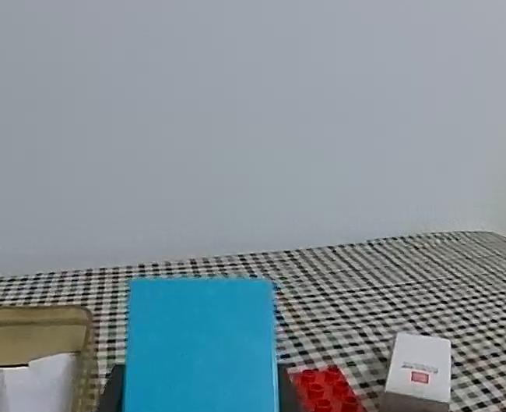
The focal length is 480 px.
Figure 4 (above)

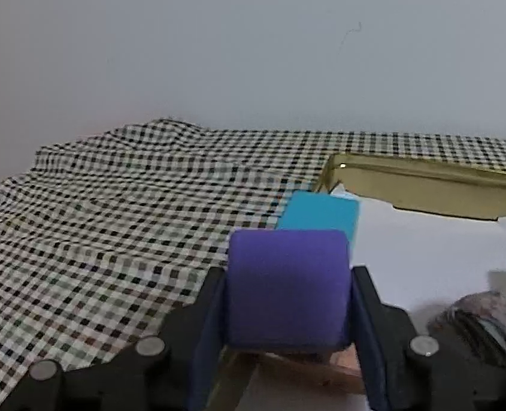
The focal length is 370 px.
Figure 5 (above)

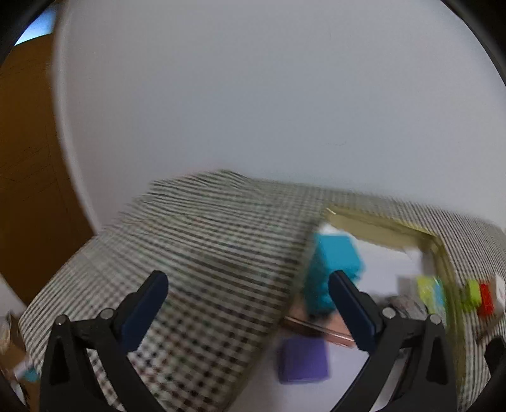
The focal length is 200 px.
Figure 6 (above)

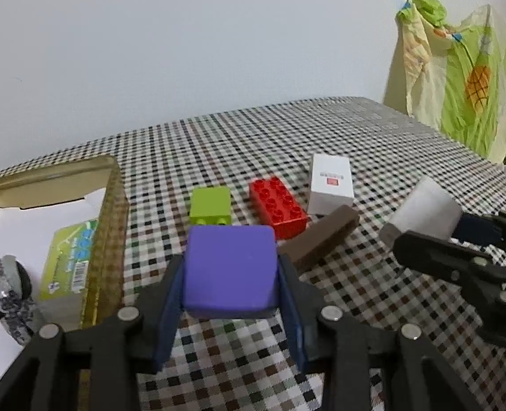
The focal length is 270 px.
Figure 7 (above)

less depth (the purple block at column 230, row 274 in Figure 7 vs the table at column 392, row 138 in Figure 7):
the purple block
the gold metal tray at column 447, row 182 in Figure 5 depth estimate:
227 millimetres
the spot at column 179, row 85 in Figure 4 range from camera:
409 millimetres
